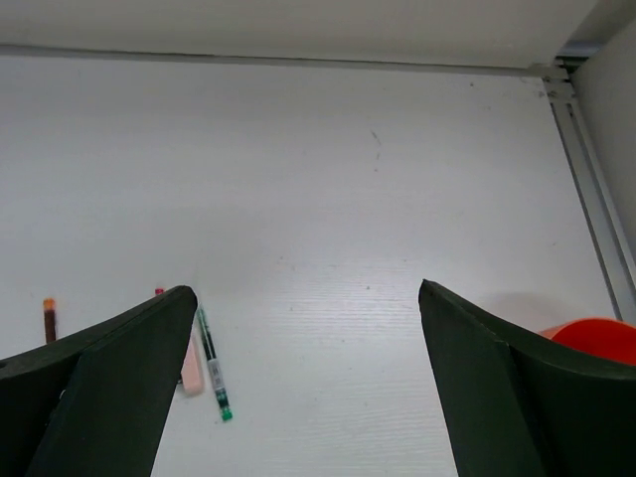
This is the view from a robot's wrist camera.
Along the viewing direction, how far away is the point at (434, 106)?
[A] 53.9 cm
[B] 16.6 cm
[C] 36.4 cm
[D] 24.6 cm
[A]

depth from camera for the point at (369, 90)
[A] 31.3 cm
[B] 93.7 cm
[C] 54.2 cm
[C]

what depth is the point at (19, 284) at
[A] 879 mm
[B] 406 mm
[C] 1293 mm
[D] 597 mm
[B]

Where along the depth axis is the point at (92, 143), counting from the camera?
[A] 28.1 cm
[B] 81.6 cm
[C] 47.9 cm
[C]

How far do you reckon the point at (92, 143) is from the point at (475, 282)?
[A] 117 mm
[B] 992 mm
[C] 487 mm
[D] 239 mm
[C]

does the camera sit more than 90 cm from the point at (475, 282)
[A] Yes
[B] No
[B]

